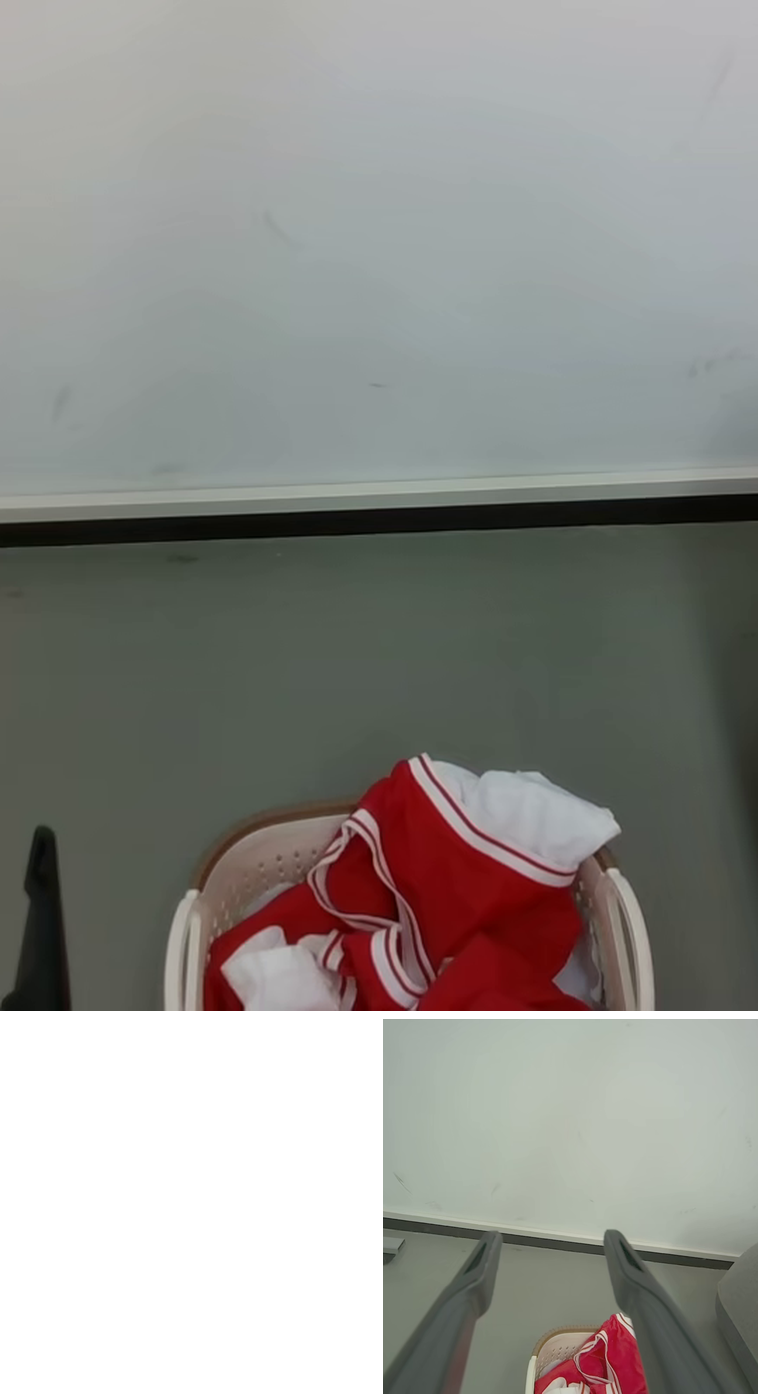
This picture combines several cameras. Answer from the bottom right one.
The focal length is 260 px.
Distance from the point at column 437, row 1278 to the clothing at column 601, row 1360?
462 mm
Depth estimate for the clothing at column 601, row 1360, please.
447 mm
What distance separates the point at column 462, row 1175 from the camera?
685 mm
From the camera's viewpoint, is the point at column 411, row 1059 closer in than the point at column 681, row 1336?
no
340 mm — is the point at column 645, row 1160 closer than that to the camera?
no
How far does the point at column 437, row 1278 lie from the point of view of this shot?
641 mm
